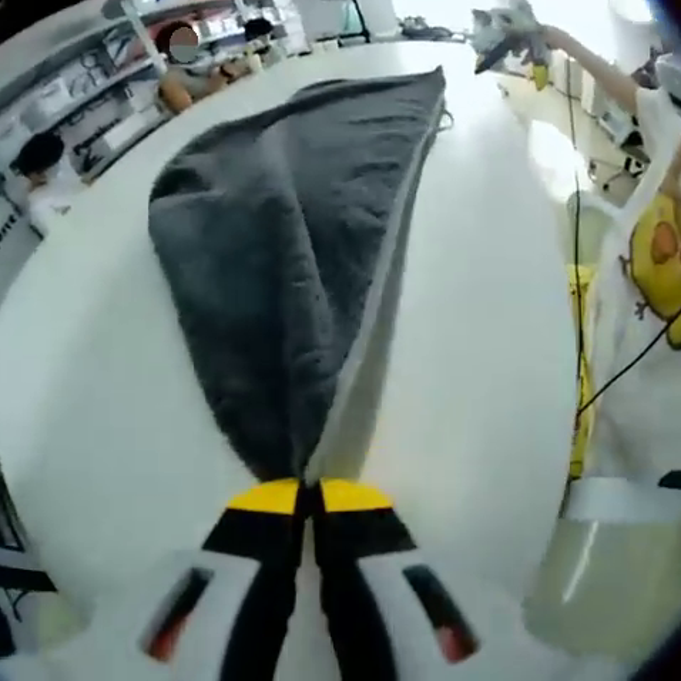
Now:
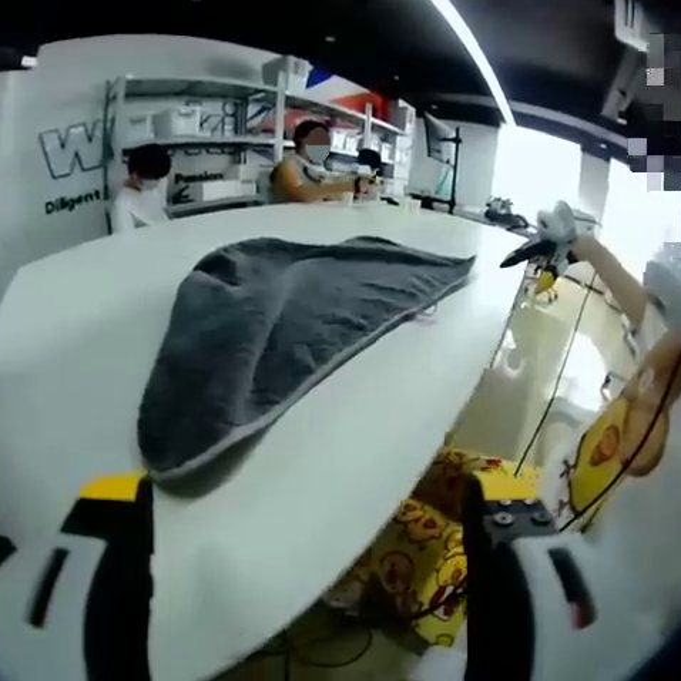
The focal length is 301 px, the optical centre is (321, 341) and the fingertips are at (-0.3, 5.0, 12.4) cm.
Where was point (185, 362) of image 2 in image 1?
[229, 310]
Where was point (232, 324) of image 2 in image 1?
[250, 227]
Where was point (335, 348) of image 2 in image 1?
[387, 196]
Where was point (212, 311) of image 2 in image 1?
[210, 231]
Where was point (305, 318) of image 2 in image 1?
[326, 182]
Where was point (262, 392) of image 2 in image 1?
[343, 290]
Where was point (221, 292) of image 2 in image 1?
[204, 204]
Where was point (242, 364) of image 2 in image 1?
[300, 281]
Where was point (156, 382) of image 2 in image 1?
[206, 358]
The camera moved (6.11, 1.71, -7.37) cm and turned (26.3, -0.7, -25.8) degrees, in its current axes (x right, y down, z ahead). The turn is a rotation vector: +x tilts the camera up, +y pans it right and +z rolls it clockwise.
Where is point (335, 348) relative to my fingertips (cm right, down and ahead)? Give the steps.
Match in image 1: (387, 196)
Lens distortion: too large to triangulate
Depth by eye ≈ 30.1 cm
Right of the camera = (x - centre x) · depth / focal length = (335 - 321) · 30.1 / 301 = 1.4 cm
Down from the camera = (y - centre y) · depth / focal length = (348 - 341) · 30.1 / 301 = 0.7 cm
Offset = (right, down, depth) - fingertips = (1.4, 0.7, 30.1) - (-0.3, 5.0, 12.4) = (1.7, -4.3, 17.7) cm
Between the fingers? no
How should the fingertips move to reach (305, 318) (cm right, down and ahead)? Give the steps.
Match in image 1: (326, 182)
Lens distortion: too large to triangulate
Depth by eye ≈ 35.2 cm
Right of the camera = (x - centre x) · depth / focal length = (305 - 321) · 35.2 / 301 = -1.9 cm
Down from the camera = (y - centre y) · depth / focal length = (318 - 341) · 35.2 / 301 = -2.7 cm
Offset = (right, down, depth) - fingertips = (-1.9, -2.7, 35.2) - (-0.3, 5.0, 12.4) = (-1.6, -7.7, 22.8) cm
Between the fingers? no
